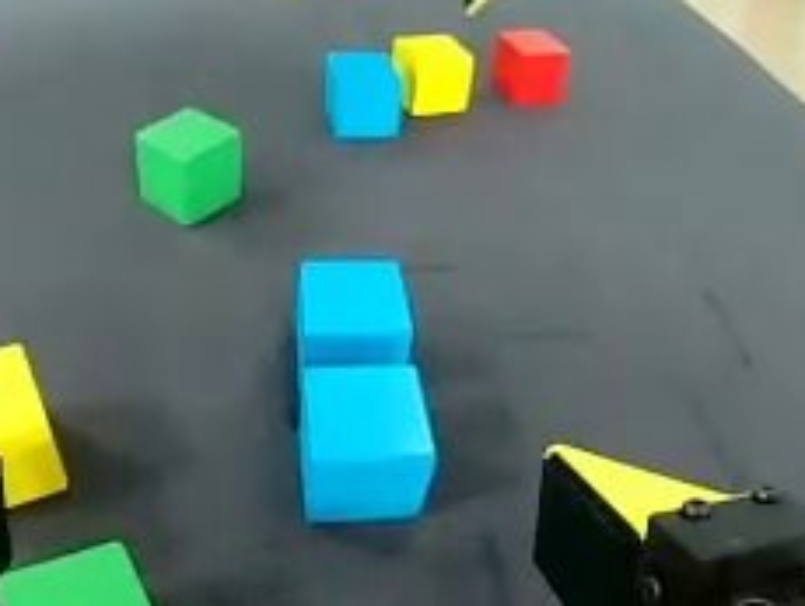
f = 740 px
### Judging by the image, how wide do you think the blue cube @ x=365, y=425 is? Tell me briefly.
The blue cube @ x=365, y=425 measures 3.1cm across.

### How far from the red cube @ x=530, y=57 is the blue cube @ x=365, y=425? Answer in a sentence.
The real-world distance between the blue cube @ x=365, y=425 and the red cube @ x=530, y=57 is approximately 24.8cm.

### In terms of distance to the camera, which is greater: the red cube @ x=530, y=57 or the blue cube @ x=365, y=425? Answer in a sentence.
Of the red cube @ x=530, y=57 and the blue cube @ x=365, y=425, the one sitting further away is the red cube.

